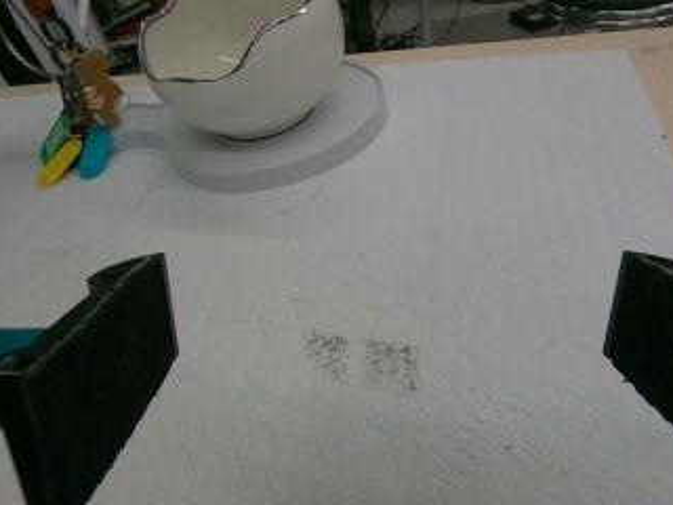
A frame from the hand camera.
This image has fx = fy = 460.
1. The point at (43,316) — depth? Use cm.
25.0 centimetres.
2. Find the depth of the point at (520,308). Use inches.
7.7 inches.
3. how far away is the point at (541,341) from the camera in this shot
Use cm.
18.3 centimetres.
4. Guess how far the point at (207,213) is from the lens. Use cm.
28.9 centimetres.
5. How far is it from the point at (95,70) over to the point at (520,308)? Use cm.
34.4 centimetres.
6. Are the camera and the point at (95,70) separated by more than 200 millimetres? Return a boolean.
True
